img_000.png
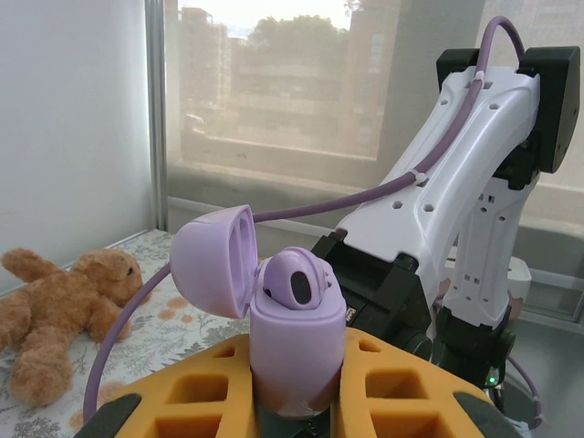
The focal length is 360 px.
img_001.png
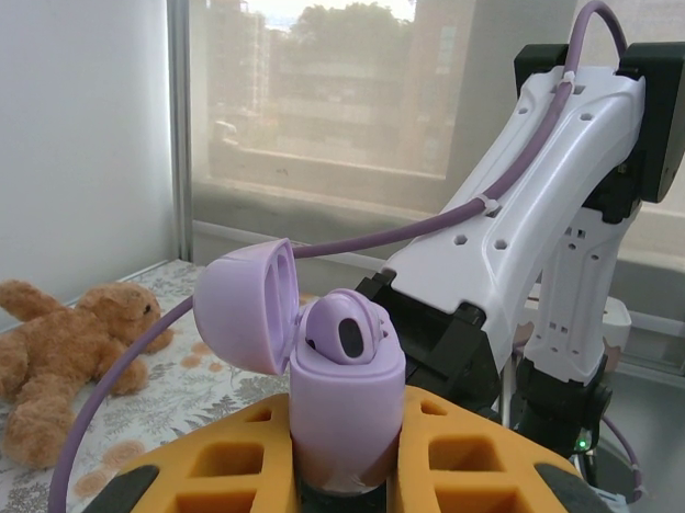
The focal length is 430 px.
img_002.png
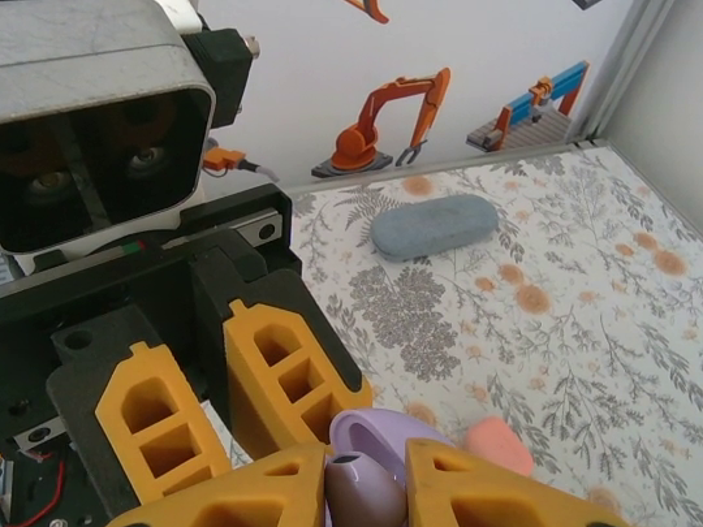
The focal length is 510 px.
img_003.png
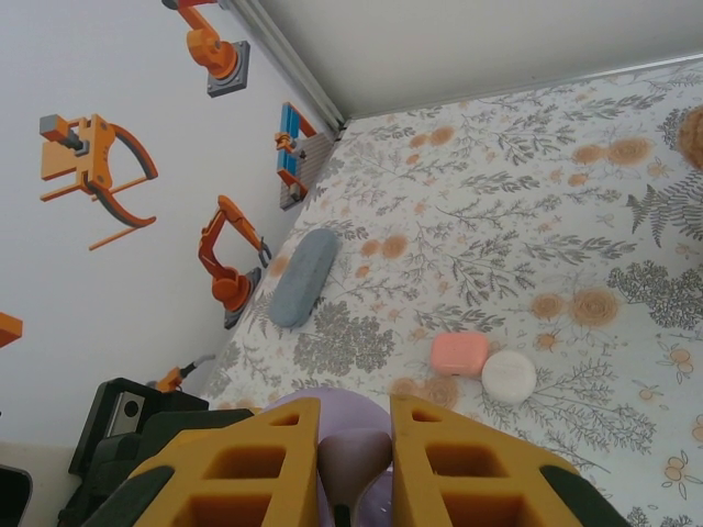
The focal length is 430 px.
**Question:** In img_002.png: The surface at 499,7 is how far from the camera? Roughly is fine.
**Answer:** The surface at 499,7 sits about 642 mm away.

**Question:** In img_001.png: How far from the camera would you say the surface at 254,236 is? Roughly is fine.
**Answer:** Roughly 1007 mm from the viewpoint.

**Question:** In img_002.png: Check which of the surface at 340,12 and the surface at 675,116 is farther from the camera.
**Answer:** It would be the surface at 675,116.

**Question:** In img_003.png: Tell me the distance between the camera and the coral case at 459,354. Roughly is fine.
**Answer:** 436 mm.

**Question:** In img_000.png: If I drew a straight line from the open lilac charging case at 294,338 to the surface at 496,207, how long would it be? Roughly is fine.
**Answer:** Looks like 344 mm.

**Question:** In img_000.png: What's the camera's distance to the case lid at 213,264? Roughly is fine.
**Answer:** Roughly 70 mm.

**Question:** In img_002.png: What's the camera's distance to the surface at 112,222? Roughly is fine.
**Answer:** Estimated at 113 mm.

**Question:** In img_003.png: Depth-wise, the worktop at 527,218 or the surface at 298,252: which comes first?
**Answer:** The worktop at 527,218, it seems.

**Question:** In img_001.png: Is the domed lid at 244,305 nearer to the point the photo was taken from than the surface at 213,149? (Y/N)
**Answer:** Y

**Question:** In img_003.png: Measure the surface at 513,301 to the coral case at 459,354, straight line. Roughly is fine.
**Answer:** 83 mm or so.

